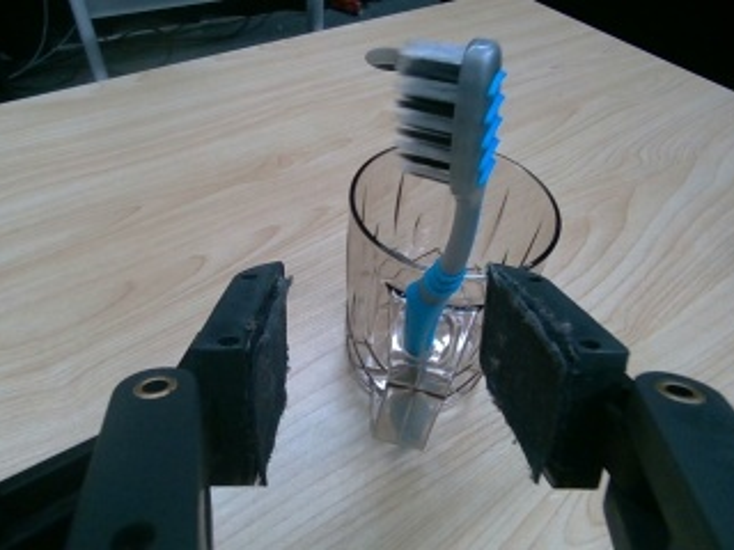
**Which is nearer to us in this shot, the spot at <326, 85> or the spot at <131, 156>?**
That would be the spot at <131, 156>.

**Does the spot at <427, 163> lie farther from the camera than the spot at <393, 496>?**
No.

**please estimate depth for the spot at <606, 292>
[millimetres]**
Maybe 301 mm.

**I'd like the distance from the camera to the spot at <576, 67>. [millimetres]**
The spot at <576, 67> sits about 498 mm away.

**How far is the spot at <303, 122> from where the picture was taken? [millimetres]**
About 393 mm.

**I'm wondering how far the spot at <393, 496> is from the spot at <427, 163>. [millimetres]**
Estimated: 163 mm.

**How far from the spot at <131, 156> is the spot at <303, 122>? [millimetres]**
I get 132 mm.

